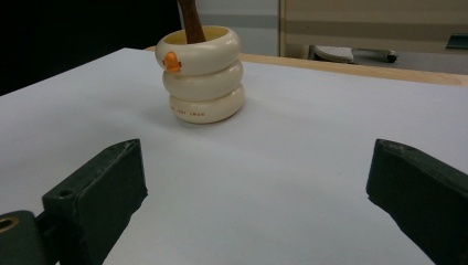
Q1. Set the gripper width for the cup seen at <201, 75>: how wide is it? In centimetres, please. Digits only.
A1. 9.8

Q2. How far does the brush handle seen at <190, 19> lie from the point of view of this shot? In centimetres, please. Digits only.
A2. 27.9

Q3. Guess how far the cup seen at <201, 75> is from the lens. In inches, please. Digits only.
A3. 10.5

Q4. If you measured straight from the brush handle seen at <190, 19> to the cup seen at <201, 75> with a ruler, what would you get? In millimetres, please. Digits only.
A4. 71

